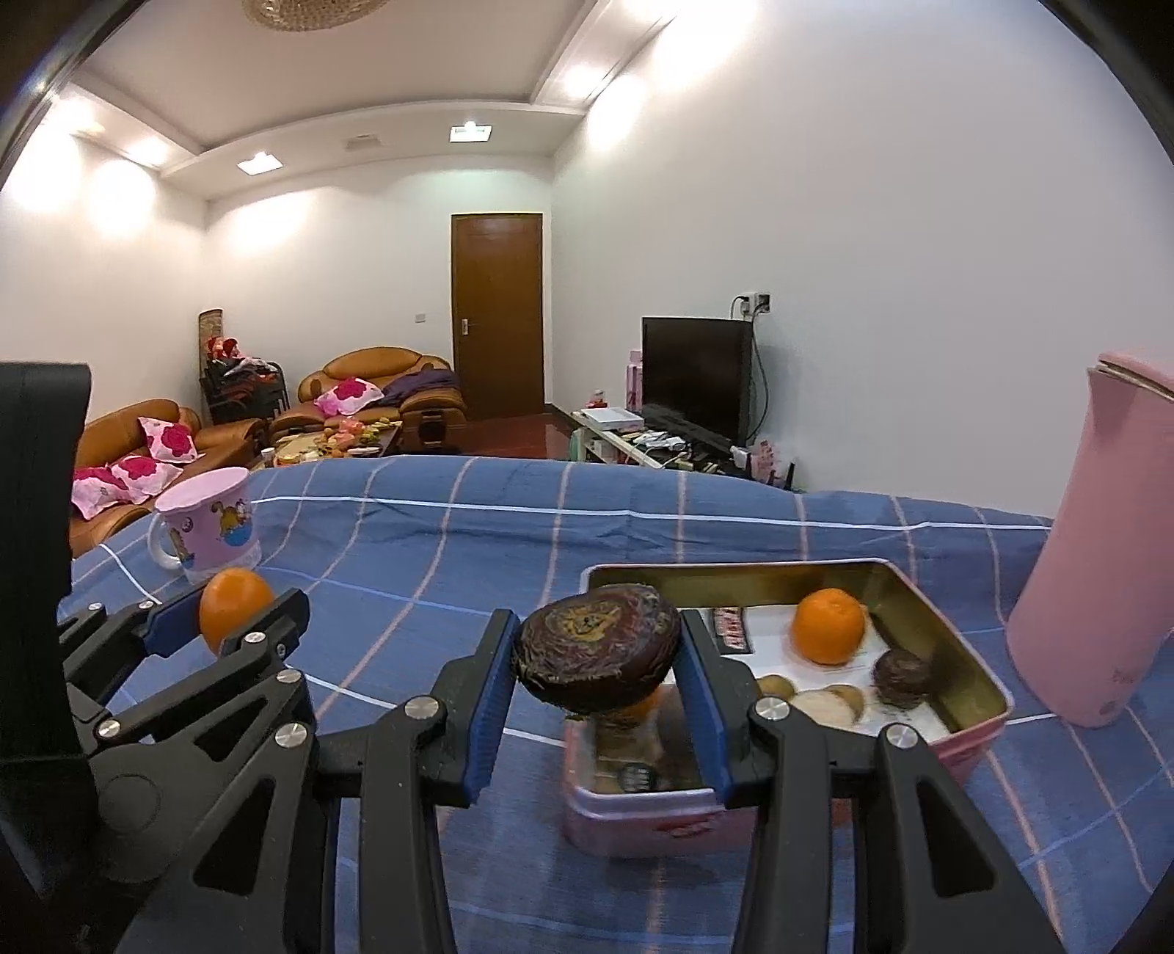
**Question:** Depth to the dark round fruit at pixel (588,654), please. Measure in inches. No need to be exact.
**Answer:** The dark round fruit at pixel (588,654) sits about 4in away.

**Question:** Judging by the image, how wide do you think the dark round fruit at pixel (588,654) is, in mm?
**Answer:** Close to 39mm.

